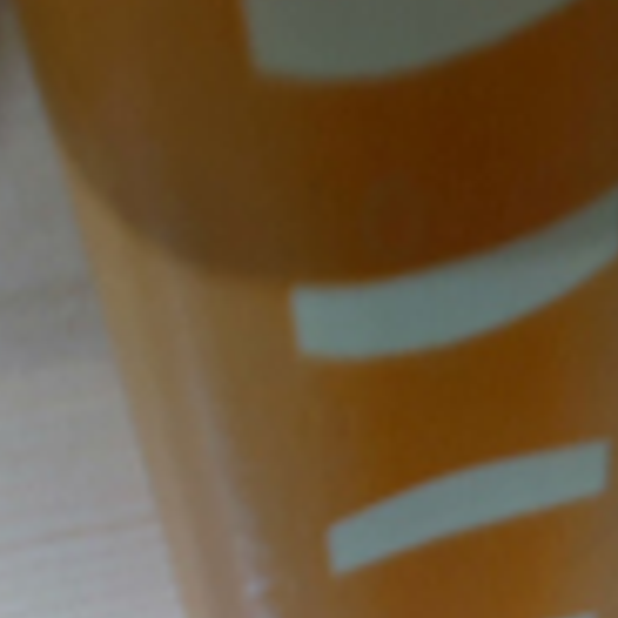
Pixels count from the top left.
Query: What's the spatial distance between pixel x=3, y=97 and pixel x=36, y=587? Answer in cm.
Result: 4.8 cm.
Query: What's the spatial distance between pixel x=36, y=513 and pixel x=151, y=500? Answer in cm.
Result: 1.3 cm.
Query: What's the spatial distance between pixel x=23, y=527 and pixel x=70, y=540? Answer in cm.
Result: 0.5 cm.
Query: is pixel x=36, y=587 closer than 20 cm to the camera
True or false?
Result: True.
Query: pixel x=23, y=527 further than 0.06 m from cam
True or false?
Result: True.
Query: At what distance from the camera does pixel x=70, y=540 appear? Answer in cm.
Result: 9.5 cm.
